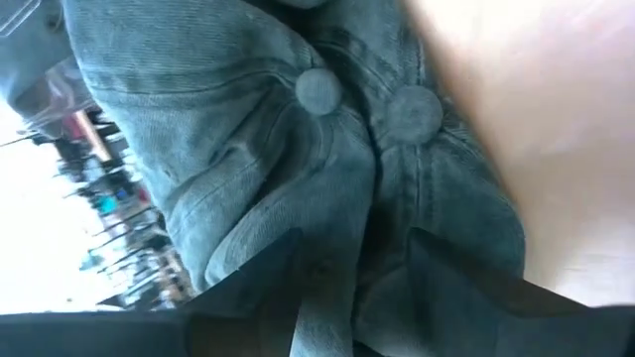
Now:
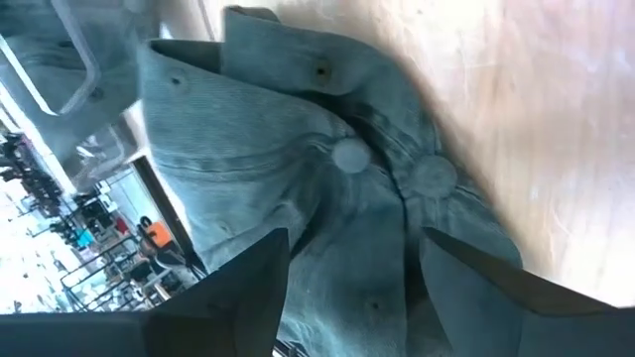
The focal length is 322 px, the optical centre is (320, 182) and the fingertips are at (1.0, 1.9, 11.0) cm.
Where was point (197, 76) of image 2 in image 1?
out of view
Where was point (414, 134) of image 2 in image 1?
[393, 58]
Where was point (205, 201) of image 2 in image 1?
[141, 135]
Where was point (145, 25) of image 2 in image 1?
out of view
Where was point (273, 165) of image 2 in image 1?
[214, 90]
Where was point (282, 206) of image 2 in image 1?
[234, 150]
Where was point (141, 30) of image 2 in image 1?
out of view
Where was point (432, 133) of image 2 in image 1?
[415, 56]
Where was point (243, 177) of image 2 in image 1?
[178, 103]
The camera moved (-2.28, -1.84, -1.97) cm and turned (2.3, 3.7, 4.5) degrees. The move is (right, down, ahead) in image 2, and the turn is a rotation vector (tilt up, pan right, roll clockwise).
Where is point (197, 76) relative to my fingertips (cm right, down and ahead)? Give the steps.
Same point in image 1: out of view, so can't triangulate
Depth by eye ≈ 11.0 cm
Right of the camera = (x - centre x) × depth / focal length = (197 - 320) × 11.0 / 322 = -4.2 cm
Down from the camera = (y - centre y) × depth / focal length = (76 - 182) × 11.0 / 322 = -3.6 cm
Offset = (right, down, depth) - fingertips = (-4.2, -3.6, 11.0) - (1.0, 1.9, 11.0) = (-5.2, -5.5, 0.0) cm
Between the fingers? no
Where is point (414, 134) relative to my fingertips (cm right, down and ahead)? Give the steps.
Same point in image 1: (393, 58)
Lens distortion: small
With the camera's turn undone = (393, 58) rotated by (-2.3, -3.7, -4.5) degrees = (361, 70)
Disparity in y = 70 - 134 = -64 px
Pixels from centre = 70 - 182 = -112 px
Depth = (focal length × move down - pixels from centre × move ahead) / disparity = (322 × (-1.84) - (-112) × (-1.97)) / (-64) = (-592.48 - 220.64) / (-64) = -813.12 / (-64) = 12.7 cm
Right of the camera = (x - centre x) × depth / focal length = (414 - 320) × 12.7 / 322 = 3.7 cm
Down from the camera = (y - centre y) × depth / focal length = (134 - 182) × 12.7 / 322 = -1.9 cm
Offset = (right, down, depth) - fingertips = (3.7, -1.9, 12.7) - (1.0, 1.9, 11.0) = (2.7, -3.8, 1.7) cm
Between the fingers? no
